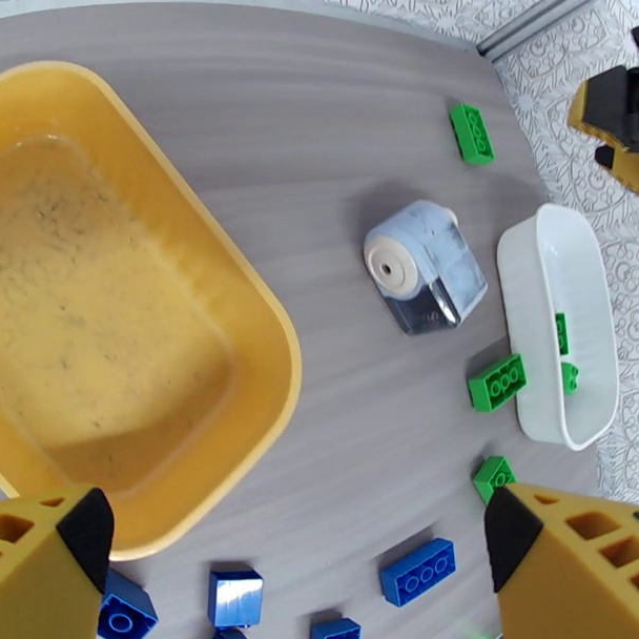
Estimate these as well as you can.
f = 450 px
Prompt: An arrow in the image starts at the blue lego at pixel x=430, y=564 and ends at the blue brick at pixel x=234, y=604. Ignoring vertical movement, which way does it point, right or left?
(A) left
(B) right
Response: (A)

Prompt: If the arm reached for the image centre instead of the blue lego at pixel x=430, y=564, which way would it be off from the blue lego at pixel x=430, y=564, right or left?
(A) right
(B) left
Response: (B)

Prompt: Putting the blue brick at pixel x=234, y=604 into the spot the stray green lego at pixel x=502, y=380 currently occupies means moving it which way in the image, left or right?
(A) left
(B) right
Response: (B)

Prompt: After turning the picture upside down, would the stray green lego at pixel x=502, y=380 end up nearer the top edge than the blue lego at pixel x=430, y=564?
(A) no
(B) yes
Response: (A)

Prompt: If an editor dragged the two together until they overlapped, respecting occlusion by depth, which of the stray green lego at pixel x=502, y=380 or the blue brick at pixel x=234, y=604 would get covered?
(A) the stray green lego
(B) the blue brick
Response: (A)

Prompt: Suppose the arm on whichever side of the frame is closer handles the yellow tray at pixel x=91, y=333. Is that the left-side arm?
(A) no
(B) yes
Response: (B)

